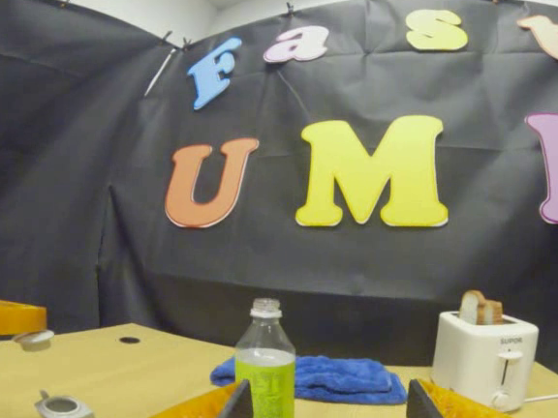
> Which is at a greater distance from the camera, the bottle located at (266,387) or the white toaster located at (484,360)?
the white toaster
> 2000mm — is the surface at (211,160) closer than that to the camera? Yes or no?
yes
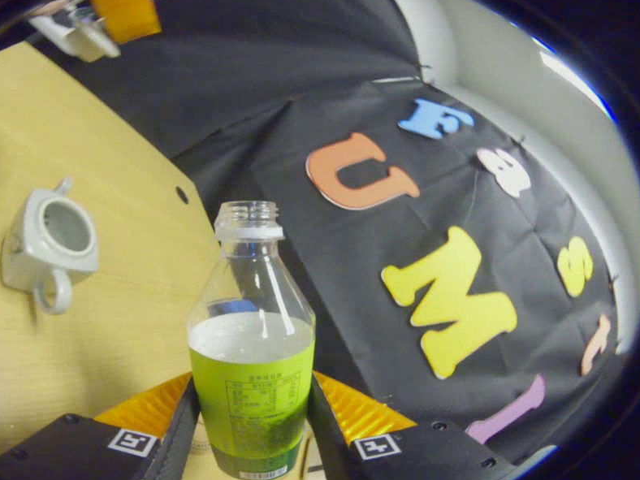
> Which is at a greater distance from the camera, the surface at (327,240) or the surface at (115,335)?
the surface at (327,240)
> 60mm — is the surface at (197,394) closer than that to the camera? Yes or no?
no
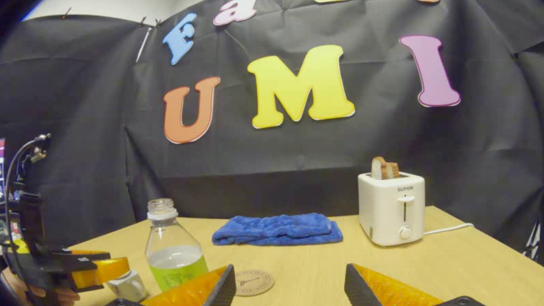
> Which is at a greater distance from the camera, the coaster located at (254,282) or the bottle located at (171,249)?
the coaster
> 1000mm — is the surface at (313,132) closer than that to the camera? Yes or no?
yes
